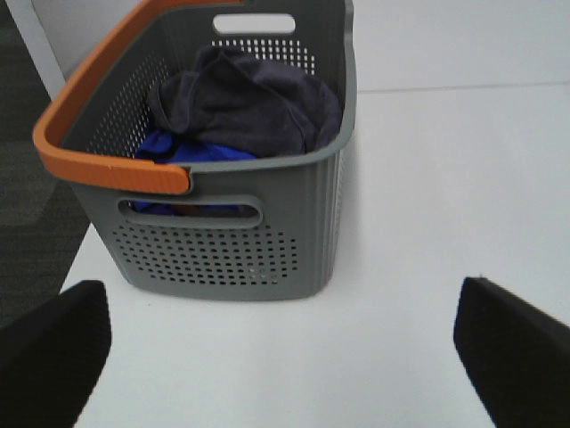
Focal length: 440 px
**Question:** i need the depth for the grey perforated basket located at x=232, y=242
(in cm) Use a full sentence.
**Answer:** In camera coordinates, the grey perforated basket located at x=232, y=242 has a depth of 38.2 cm.

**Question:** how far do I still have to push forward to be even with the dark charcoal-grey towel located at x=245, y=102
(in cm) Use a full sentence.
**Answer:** The approach-axis offset between the TCP and the dark charcoal-grey towel located at x=245, y=102 is 43.4 cm.

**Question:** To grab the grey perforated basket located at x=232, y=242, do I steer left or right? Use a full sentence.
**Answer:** To reach the grey perforated basket located at x=232, y=242, the hand has to go left.

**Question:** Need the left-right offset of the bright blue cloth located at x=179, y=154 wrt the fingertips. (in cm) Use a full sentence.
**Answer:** The lateral offset of the bright blue cloth located at x=179, y=154 from the gripper fingertips is 12.0 cm to the left.

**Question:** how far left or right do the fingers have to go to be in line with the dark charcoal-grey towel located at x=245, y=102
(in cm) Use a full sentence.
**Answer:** Lining my fingers up with the dark charcoal-grey towel located at x=245, y=102 takes a sideways move of 4.0 cm to the left.

